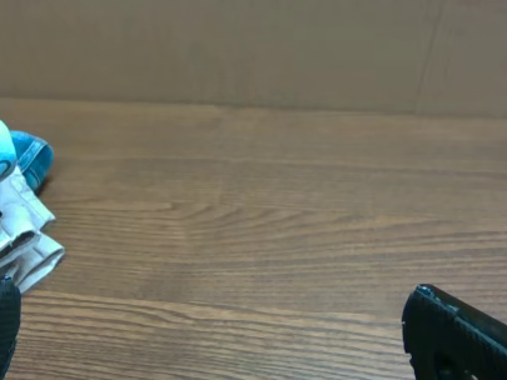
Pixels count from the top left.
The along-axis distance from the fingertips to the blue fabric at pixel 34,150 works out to 29.3cm.
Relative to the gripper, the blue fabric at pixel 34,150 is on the left.
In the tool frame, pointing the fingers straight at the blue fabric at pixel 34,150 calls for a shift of 18.0cm left and 10.0cm down.
